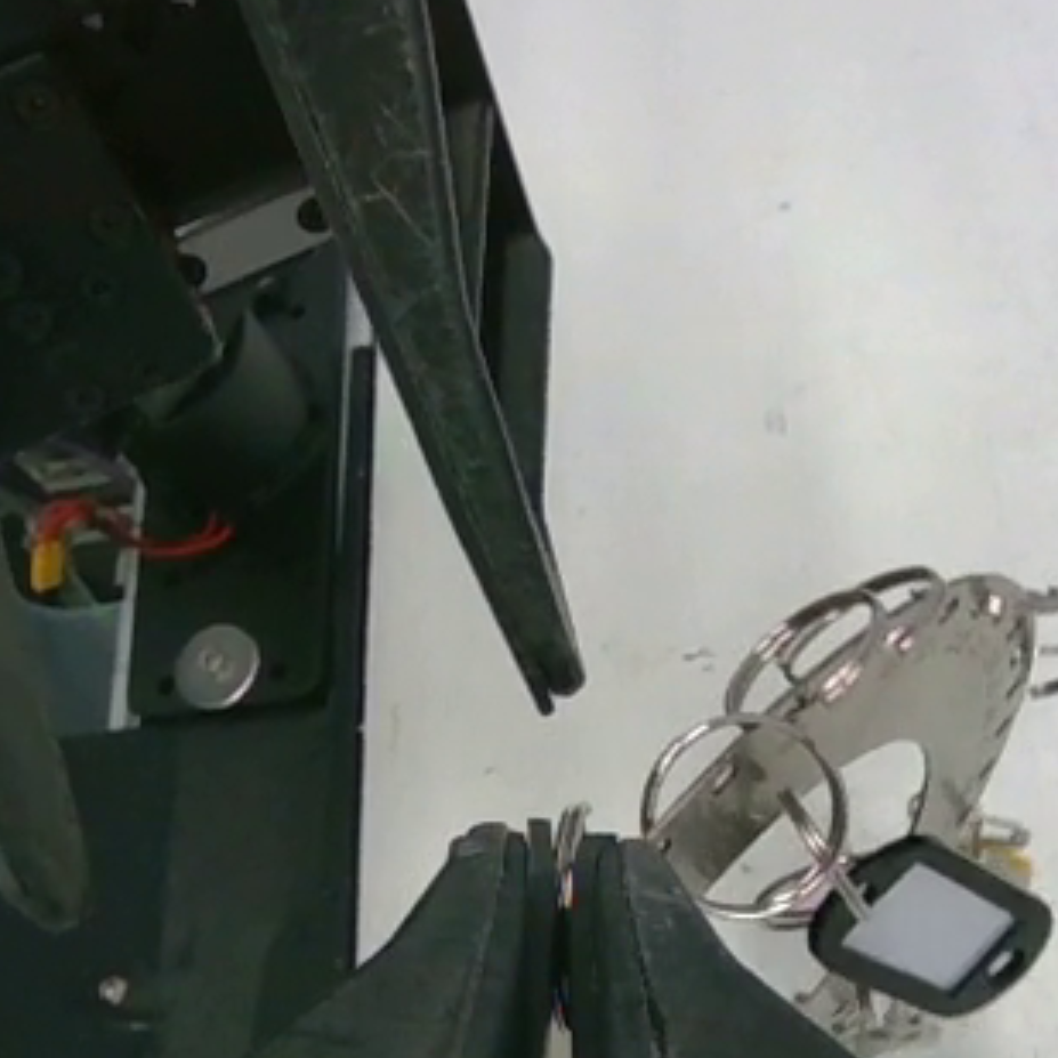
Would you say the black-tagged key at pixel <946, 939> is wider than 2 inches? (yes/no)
No.

